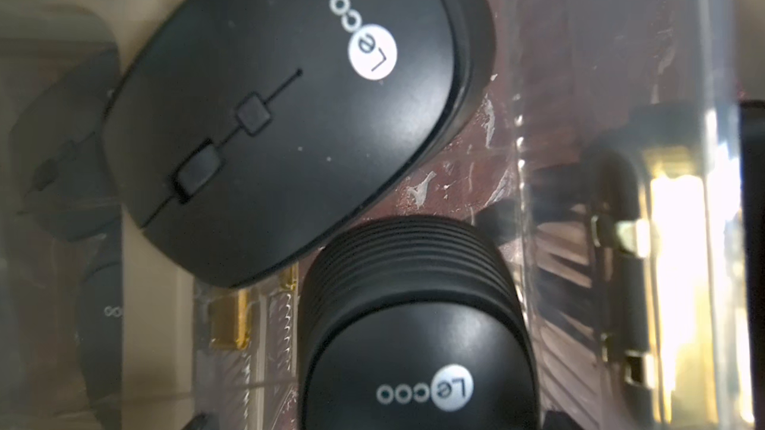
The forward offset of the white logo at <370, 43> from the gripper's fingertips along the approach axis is 0.9 in.
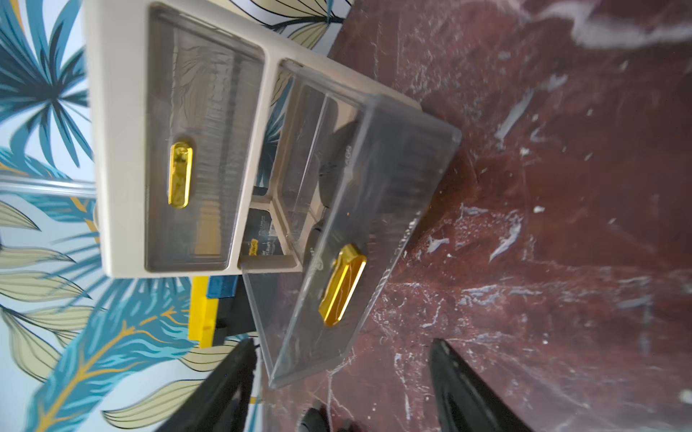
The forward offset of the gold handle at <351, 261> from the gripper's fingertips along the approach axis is 1.6 in.
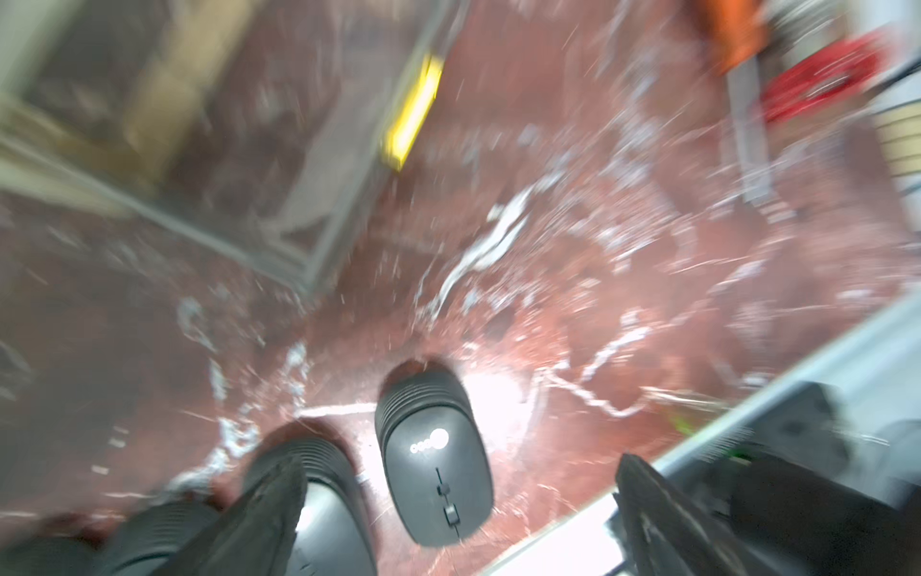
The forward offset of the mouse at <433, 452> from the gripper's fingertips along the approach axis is 2.4 in.
